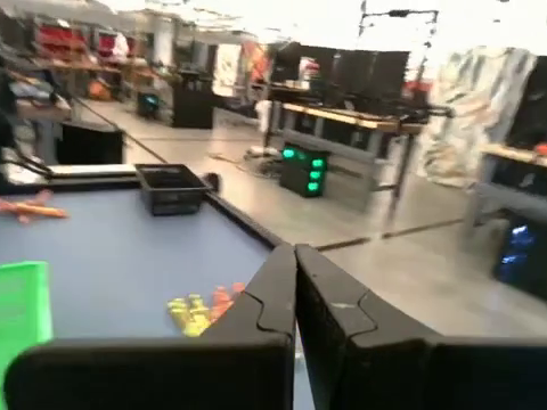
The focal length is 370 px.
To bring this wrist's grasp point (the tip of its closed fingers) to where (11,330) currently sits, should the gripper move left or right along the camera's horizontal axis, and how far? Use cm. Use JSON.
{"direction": "left", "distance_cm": 24.0}

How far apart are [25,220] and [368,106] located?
3839 millimetres

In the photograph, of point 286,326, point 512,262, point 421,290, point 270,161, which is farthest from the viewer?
point 270,161

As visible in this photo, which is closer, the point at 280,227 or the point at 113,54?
the point at 280,227

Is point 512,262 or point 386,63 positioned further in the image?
point 386,63

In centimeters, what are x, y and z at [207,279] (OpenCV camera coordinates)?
(-8.2, 9.2, 45.4)

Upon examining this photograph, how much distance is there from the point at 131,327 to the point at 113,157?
2.215 meters

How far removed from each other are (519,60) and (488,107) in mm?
521

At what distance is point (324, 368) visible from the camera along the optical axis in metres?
0.072

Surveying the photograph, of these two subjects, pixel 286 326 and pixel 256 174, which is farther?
pixel 256 174

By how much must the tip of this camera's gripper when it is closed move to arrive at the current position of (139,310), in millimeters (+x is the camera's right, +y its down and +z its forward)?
(-144, 92, 267)

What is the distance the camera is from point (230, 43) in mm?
4616

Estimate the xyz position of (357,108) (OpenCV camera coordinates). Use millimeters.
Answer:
(894, -1036, 4018)

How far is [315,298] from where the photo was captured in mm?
76

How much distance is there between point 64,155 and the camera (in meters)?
2.277

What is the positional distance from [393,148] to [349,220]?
118.2 centimetres

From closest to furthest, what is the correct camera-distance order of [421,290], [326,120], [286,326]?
[286,326] < [421,290] < [326,120]

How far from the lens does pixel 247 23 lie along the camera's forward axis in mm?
4682

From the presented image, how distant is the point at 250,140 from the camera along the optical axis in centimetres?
509.3

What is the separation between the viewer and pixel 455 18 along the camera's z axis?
13.682 ft

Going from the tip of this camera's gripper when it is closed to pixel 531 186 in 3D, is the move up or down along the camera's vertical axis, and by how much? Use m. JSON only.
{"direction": "up", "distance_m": 0.151}

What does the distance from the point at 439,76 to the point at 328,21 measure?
4.844ft

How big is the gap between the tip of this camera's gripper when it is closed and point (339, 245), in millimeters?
2709

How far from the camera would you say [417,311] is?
2.043m

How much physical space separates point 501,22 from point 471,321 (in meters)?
3.458

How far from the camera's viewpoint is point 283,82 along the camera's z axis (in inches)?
170.94

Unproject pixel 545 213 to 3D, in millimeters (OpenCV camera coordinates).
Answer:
(1725, 54, 2430)
